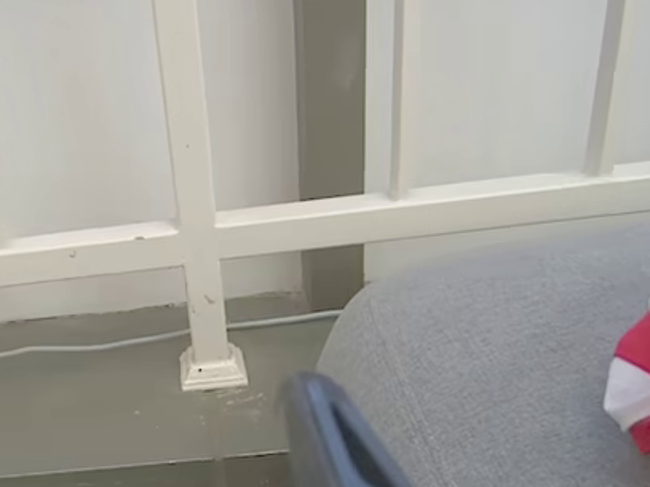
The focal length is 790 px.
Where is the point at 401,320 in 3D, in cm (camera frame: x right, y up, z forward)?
(4.3, -4.6, 48.6)

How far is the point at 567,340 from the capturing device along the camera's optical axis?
42.7 centimetres

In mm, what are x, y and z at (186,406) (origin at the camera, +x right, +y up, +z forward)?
(-142, -173, 817)

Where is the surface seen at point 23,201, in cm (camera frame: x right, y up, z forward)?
(-39.2, 6.0, 99.3)

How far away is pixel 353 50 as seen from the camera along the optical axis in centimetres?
94.6

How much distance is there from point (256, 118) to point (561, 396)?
699 millimetres

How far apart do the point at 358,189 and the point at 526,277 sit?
0.527 m

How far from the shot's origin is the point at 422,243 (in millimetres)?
1060

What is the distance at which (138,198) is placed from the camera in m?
1.028

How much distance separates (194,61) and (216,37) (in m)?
0.259

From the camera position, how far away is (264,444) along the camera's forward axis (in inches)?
30.00

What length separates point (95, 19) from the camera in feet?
3.053

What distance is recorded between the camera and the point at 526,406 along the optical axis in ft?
1.277

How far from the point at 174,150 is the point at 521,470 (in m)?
0.490

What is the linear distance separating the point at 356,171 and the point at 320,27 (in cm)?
17.6

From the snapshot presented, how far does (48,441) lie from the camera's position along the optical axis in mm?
763

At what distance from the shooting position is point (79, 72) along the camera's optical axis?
3.114 ft

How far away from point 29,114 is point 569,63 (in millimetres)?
644
